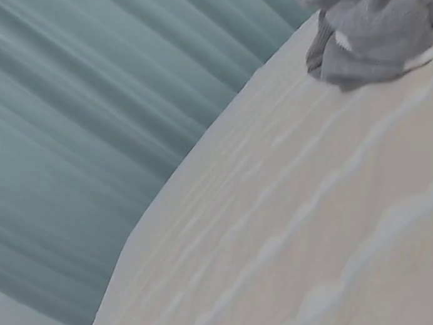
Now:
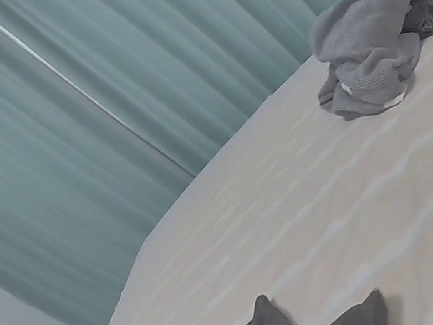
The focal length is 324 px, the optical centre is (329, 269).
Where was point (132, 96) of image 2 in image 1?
[112, 76]
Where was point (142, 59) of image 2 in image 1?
[121, 36]
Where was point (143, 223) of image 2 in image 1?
[133, 213]
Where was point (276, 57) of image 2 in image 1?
[269, 26]
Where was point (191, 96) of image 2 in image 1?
[176, 73]
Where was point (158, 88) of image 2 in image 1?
[140, 66]
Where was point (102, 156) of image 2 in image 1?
[85, 144]
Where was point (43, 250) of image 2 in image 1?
[32, 245]
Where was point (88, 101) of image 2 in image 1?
[66, 85]
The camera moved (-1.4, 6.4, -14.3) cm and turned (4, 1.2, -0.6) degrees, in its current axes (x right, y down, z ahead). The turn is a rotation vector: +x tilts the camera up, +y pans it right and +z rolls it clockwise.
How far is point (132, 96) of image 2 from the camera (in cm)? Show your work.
Same point in image 1: (112, 76)
Lens distortion: too large to triangulate
Depth ≈ 129.5 cm
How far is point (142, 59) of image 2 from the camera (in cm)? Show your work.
Same point in image 1: (121, 36)
Lens distortion: too large to triangulate
Depth ≈ 120.1 cm
